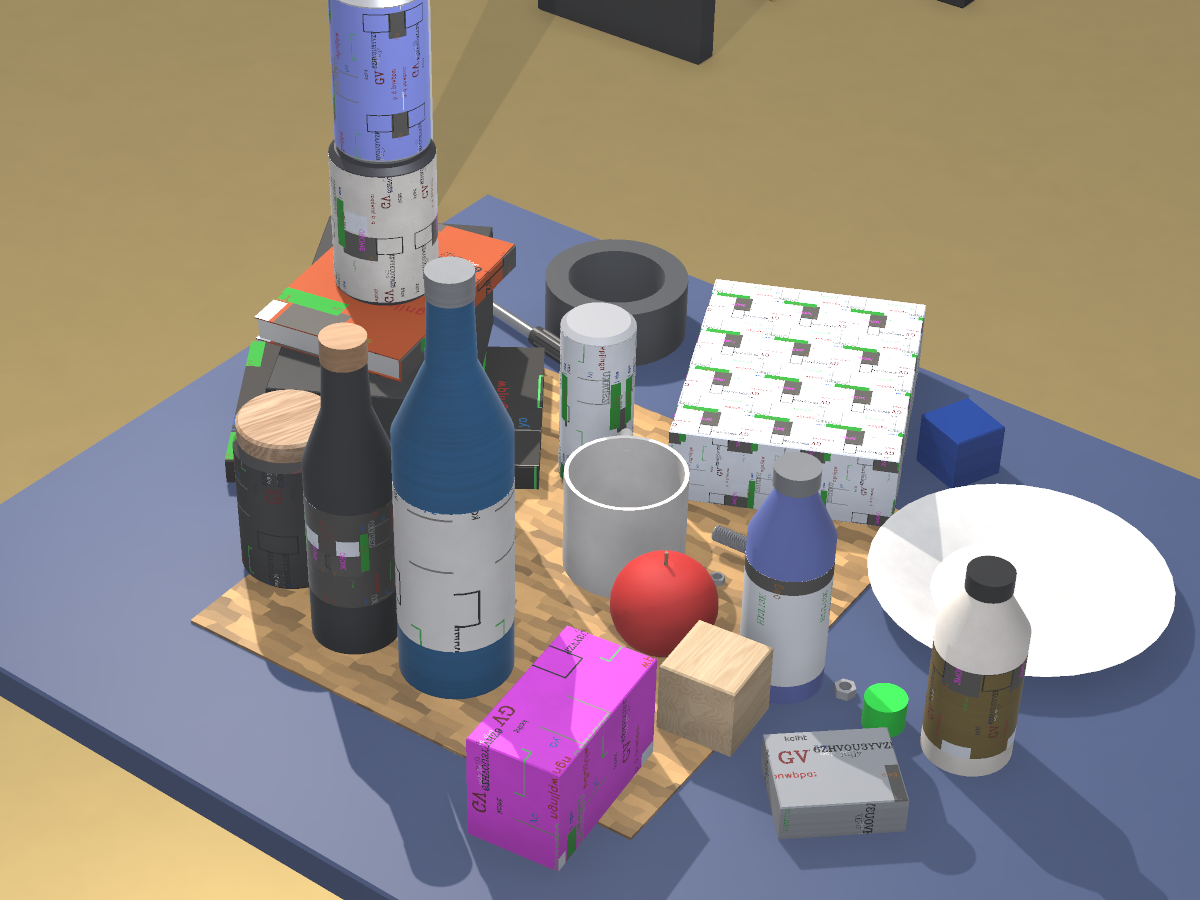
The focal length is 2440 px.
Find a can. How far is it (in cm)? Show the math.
Location: (383, 225)
Opposite edges: (332, 223), (437, 220)
Size in the image = √((437 − 332)² + (223 − 220)²) = 105 px
Real size ≈ 7.2 cm
Distance from the camera = focal length × real size / size in the image = 2440 × 7.2 / 105 = 167.3 cm
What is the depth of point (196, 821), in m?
2.572
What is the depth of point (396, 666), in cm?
159.8
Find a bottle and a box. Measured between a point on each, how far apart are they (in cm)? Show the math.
Bottle: at (453, 505), depth ≈ 148.1 cm
Box: at (834, 783), depth ≈ 148.2 cm
Difference across the image ≈ 28.6 cm
Depth difference = 148.2 − 148.1 = 0.1 cm
Total distance = √(difference across the image² + depth difference²) = √(28.6² + 0.1²) = 28.6 cm
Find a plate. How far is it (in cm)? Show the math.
Location: (1058, 558)
Opposite edges: (876, 534), (1168, 620)
Size in the image = √((1168 − 876)² + (620 − 534)²) = 304 px
Real size ≈ 20.5 cm
Distance from the camera = focal length × real size / size in the image = 2440 × 20.5 / 304 = 164.5 cm
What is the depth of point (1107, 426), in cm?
318.9
